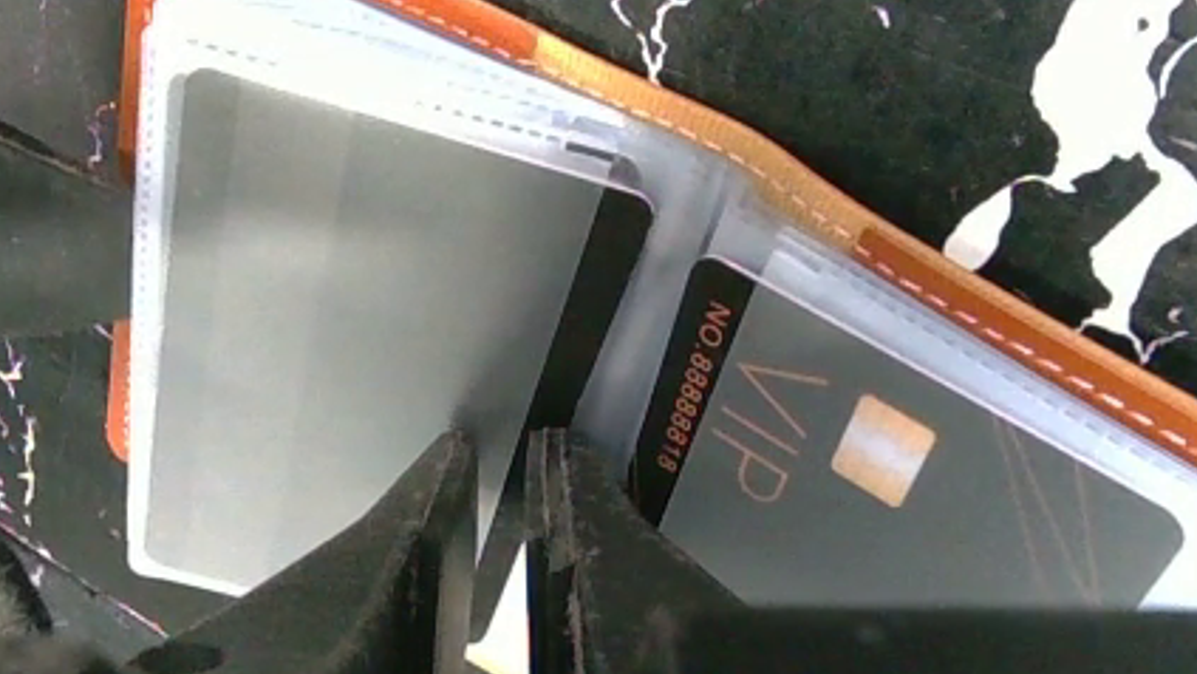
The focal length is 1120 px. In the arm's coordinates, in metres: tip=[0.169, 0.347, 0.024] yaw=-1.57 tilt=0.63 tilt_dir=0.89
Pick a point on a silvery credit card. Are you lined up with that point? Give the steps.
Silvery credit card: at (363, 344)
Spot straight below the gripper: (501, 450)
Error right in the picture ≈ -0.015 m
Error up in the picture ≈ 0.016 m
Picture right, in the arm's axes = (cos(yaw), sin(yaw)) = (cos(-1.57), sin(-1.57)) = (0.001, -1.000)
Picture up, in the arm's axes = (-sin(yaw), cos(yaw)) = (1.000, 0.001)
Move = error right × picture right + error up × picture up = -0.015 × (0.001, -1.000) + 0.016 × (1.000, 0.001) = (0.016, 0.015) m
New position = tip + move = (0.169, 0.347) + (0.016, 0.015) = (0.185, 0.362) m
Length of the move = √(0.016² + 0.015²) = 0.022 m
Lined up (within 0.02 m)? 0.022 ≥ 0.02, so no
